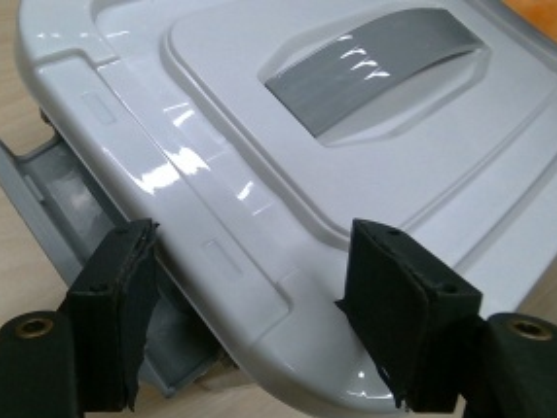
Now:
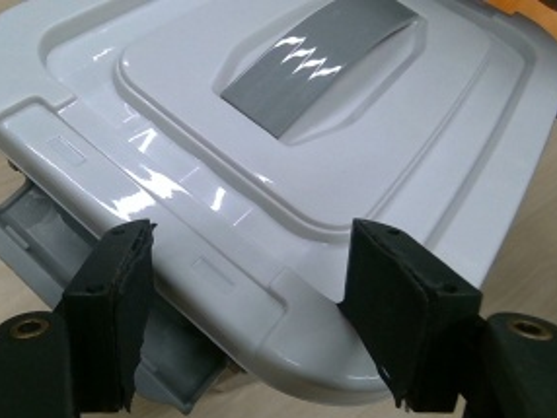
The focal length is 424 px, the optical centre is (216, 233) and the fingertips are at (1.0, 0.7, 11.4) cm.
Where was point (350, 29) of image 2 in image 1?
[410, 42]
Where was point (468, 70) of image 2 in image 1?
[527, 107]
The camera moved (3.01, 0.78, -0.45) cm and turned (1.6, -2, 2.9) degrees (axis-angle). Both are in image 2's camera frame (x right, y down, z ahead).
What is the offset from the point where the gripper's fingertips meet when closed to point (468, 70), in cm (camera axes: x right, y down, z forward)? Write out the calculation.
Same point in image 1: (527, 107)
Lens distortion: small
With the camera's turn undone = (527, 107) rotated by (-1.6, 2, -2.9) degrees = (541, 100)
Disparity in x = 541 - 468 = 73 px
Pixels from centre = 541 - 216 = 325 px
Depth = (focal length * move right - pixels from centre * move ahead) / disparity = (424 * 3.01 - 325 * (-0.45)) / 73 = (1276.24 - (-146.25)) / 73 = 1422.49 / 73 = 19.5 cm
Right of the camera: about 11.7 cm
Down from the camera: about -7.6 cm
Offset = (right, down, depth) - fingertips = (11.7, -7.6, 19.5) - (1.0, 0.7, 11.4) = (10.7, -8.3, 8.1) cm
Between the fingers? no
